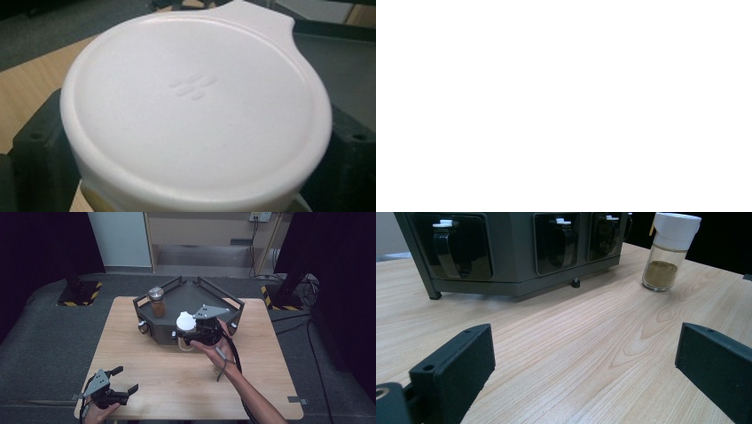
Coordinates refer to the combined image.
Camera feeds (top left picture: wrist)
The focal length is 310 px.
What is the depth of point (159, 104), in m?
0.075
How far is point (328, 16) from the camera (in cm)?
147.8
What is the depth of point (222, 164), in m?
0.064
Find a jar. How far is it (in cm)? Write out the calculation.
Location: (195, 118)
Endpoints: (72, 153), (332, 113)
Size in pixels = √((332 - 72)² + (153 - 113)²) = 263 px
Actual size ≈ 6.1 cm
Distance from the camera = focal length × actual size / size in pixels = 310 × 6.1 / 263 = 7.2 cm
